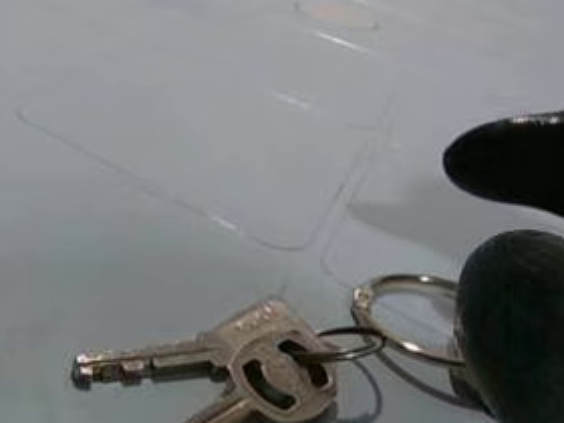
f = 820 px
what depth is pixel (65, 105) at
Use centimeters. 28.1 centimeters
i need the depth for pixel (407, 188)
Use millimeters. 289 millimeters
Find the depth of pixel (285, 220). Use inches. 9.7 inches
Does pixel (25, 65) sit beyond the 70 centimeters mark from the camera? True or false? false
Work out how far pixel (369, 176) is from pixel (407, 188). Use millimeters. 13 millimeters
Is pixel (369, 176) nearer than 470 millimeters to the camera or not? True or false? true
